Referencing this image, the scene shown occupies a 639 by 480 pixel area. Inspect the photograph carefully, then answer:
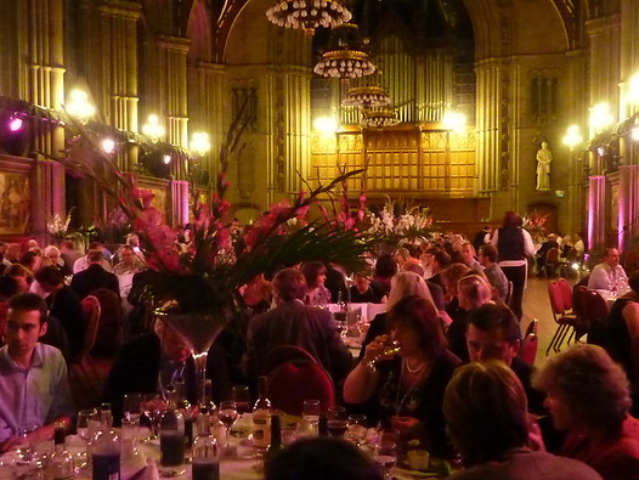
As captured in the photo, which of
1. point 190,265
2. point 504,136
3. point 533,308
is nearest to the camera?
point 190,265

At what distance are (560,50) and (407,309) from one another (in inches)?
850

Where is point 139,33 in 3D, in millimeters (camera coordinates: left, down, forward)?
(4834, -5528, 20928)

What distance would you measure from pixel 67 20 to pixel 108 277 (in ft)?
38.0

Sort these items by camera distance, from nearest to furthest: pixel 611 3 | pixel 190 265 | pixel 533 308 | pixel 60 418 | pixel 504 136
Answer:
1. pixel 190 265
2. pixel 60 418
3. pixel 533 308
4. pixel 611 3
5. pixel 504 136

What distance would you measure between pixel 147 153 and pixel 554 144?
11876 mm

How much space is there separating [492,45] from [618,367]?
22.1m

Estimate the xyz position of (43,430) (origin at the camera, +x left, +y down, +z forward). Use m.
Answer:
(1.21, 0.83, 3.36)

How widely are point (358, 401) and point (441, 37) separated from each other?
2233cm

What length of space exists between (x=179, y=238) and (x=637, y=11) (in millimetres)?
15006

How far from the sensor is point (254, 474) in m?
2.78

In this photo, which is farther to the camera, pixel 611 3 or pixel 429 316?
pixel 611 3

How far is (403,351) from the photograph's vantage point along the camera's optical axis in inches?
137

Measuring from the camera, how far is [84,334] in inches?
264

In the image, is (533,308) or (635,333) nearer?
(635,333)

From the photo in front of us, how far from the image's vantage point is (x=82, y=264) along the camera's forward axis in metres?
11.3

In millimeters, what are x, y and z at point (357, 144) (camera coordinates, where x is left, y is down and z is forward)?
(-1215, -3040, 24622)

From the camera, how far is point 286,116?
79.2 feet

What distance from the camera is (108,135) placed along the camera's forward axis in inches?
644

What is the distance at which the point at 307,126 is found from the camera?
2457 cm

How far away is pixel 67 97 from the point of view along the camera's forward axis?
16.8 meters

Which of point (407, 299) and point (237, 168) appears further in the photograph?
point (237, 168)

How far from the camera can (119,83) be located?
18.6 m
